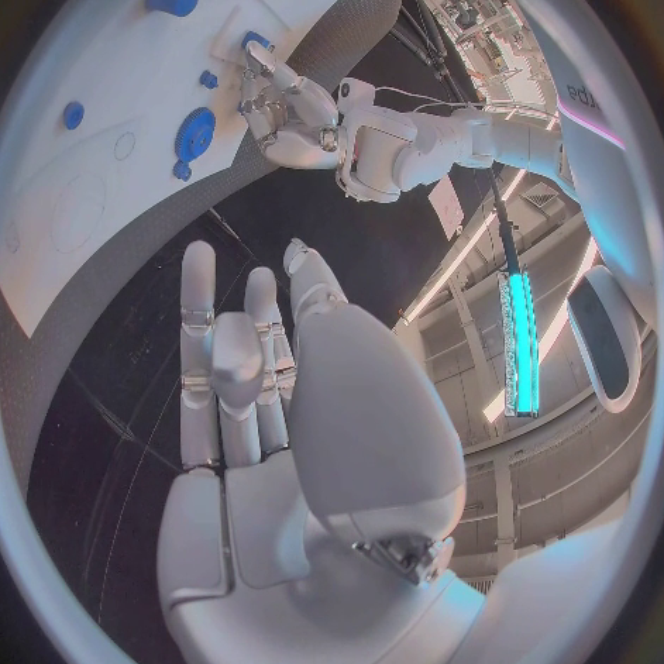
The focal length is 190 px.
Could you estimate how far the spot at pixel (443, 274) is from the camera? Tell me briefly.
Looks like 2269 millimetres.
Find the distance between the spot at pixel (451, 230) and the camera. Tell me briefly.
Approximately 1070 millimetres.
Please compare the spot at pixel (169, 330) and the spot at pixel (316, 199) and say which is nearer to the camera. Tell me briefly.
Closer: the spot at pixel (169, 330)
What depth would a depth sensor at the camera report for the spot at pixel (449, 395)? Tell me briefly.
The spot at pixel (449, 395) sits about 2485 millimetres away.
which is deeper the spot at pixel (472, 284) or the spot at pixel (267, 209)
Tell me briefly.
the spot at pixel (472, 284)
